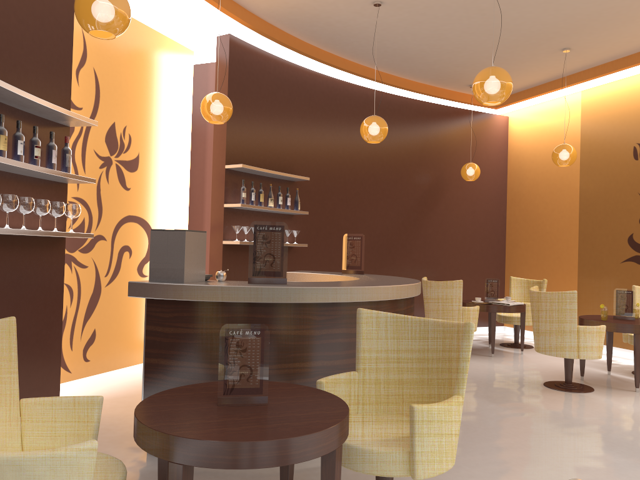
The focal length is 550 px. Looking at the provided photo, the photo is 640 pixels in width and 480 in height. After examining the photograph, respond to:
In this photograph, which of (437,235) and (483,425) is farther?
(437,235)

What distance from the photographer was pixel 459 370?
2596 mm

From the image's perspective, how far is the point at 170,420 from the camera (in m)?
2.08

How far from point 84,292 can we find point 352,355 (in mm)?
3121

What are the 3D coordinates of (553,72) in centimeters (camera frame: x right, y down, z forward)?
(336, -242, 799)

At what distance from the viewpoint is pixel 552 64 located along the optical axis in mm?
7683

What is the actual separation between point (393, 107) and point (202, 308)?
6049mm

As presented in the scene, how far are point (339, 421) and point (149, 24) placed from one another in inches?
224

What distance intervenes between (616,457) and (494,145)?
22.2ft

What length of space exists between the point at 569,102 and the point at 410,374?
7.17 m

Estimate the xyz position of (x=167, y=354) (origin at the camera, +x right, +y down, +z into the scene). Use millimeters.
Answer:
(-958, 719, 3475)

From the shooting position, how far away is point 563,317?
5.41 metres

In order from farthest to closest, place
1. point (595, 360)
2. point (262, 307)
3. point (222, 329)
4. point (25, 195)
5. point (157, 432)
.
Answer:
point (595, 360)
point (25, 195)
point (262, 307)
point (222, 329)
point (157, 432)

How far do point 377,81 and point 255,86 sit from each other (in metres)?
2.22

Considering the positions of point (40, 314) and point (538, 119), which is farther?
point (538, 119)

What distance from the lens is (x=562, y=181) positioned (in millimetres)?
8693

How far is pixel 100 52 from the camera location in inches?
221

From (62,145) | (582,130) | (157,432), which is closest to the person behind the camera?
(157,432)

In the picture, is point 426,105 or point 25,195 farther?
point 426,105

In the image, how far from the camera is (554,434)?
4.18m

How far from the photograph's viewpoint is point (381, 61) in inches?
305

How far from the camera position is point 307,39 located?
7009 mm

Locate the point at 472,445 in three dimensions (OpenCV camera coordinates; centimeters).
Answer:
(107, 144, 388)
